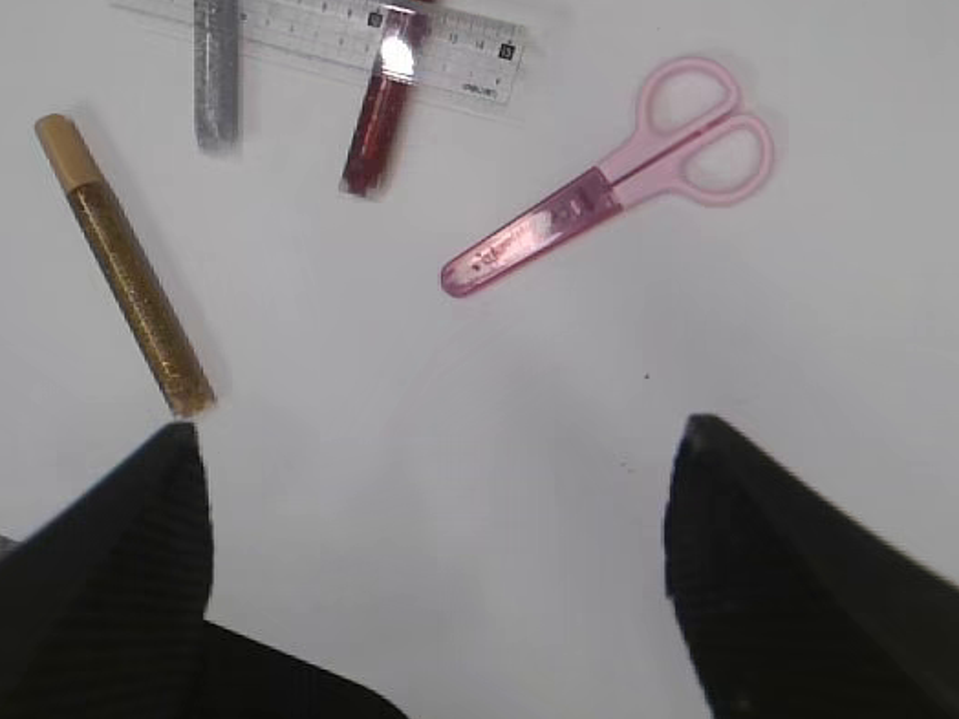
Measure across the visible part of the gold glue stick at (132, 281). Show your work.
Real size ≈ 13.1 cm
Endpoints: (49, 115), (198, 413)
Size in pixels = √((198 − 49)² + (413 − 115)²) = 333 px
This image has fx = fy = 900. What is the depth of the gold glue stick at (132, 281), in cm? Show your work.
Depth = focal length × real size / size in pixels = 900 × 13.1 / 333 = 35.4 cm
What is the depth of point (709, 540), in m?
0.103
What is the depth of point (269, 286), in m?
0.342
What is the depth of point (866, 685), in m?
0.069
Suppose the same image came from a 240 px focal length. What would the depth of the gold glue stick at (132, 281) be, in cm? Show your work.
Depth = focal length × real size / size in pixels = 240 × 13.1 / 333 = 9.4 cm
